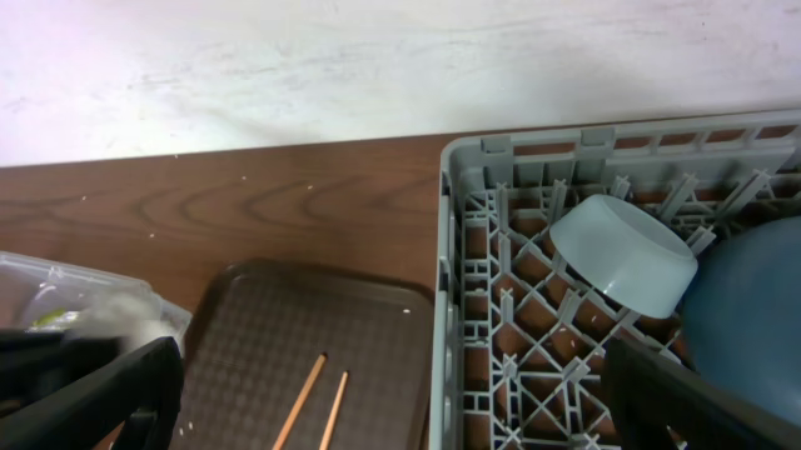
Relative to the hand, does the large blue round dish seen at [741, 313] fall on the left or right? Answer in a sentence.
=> In the photo, the large blue round dish seen at [741, 313] is found to the right of the gripper.
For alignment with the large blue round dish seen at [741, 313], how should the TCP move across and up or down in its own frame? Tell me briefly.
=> Shift 0.249 metres to the right and 0.110 metres down.
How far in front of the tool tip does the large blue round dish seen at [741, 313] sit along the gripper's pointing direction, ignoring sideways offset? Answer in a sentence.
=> The remaining forward travel before the fingers are even with the large blue round dish seen at [741, 313] is 0.169 metres.
